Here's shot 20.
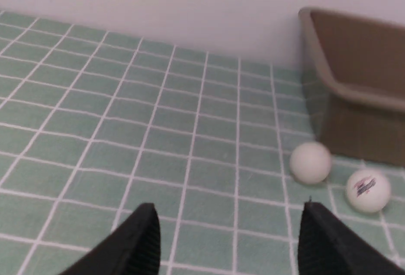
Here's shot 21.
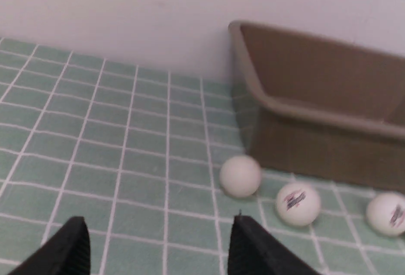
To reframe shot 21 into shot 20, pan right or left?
left
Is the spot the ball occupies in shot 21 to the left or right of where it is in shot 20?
left
